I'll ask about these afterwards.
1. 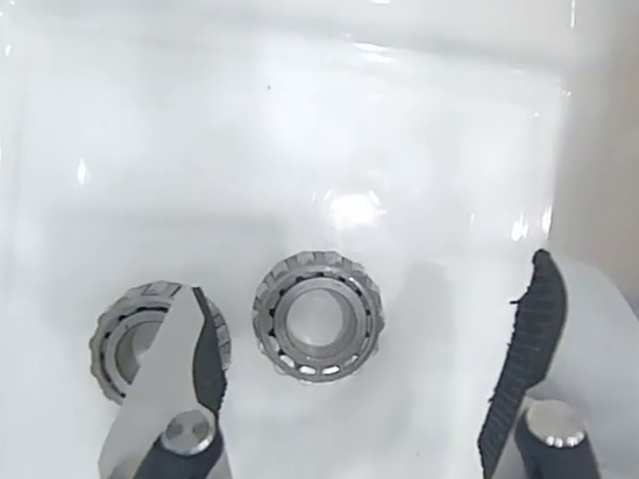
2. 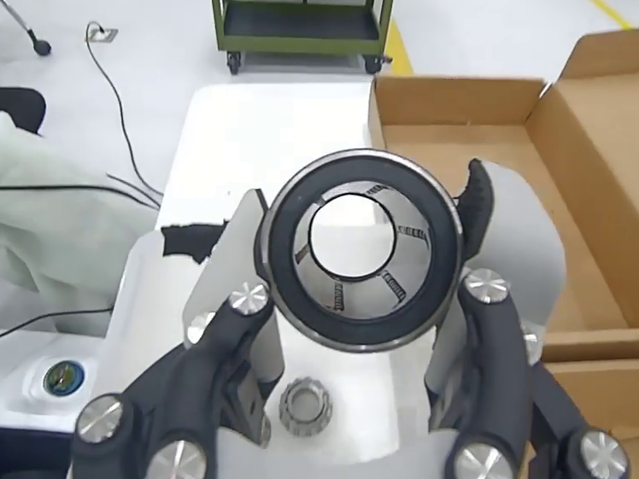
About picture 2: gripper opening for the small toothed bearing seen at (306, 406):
4 centimetres
